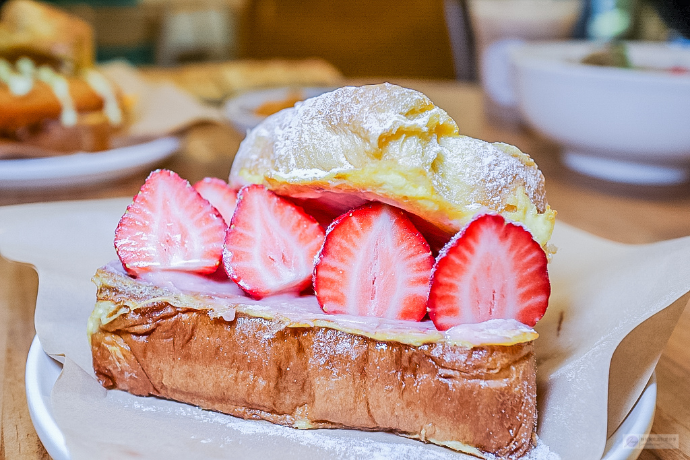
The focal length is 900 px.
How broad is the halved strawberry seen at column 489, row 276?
~33 mm

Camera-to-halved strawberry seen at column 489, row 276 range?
~242 mm

